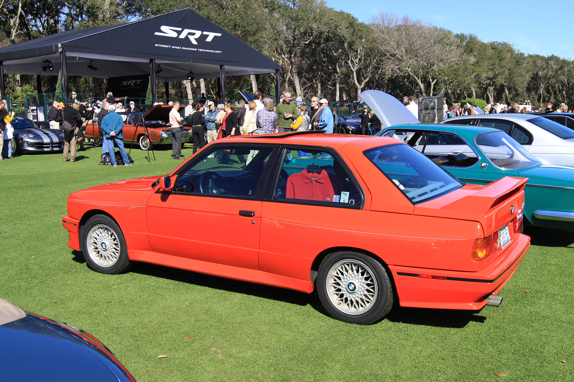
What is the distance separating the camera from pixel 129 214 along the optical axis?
4.79 meters

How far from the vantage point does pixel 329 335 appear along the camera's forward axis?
3.76 metres

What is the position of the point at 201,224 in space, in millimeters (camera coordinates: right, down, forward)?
(-806, 320, 4371)

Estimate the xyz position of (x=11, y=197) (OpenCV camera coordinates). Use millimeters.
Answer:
(-5504, 140, 9242)

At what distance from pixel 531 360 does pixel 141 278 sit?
3768 mm

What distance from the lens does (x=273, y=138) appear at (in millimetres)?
4422

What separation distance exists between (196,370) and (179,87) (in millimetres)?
48541

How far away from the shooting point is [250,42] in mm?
39906

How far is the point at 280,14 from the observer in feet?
162

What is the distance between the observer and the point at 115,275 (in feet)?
16.8

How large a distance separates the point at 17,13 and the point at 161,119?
2745 centimetres

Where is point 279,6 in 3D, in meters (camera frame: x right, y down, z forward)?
(-0.75, -19.53, 48.88)

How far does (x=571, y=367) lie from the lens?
3.26 metres

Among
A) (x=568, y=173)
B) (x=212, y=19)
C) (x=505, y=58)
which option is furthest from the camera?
(x=505, y=58)

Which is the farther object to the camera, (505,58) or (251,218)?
(505,58)

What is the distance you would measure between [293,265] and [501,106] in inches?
903

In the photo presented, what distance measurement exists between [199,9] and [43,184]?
31.0 m

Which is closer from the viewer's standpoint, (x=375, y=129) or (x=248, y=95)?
(x=375, y=129)

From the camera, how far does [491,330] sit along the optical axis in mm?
3842

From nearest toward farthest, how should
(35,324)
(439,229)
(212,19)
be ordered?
(35,324) < (439,229) < (212,19)

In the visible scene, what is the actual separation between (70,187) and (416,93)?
179ft

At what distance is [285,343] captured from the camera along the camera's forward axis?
3643 millimetres
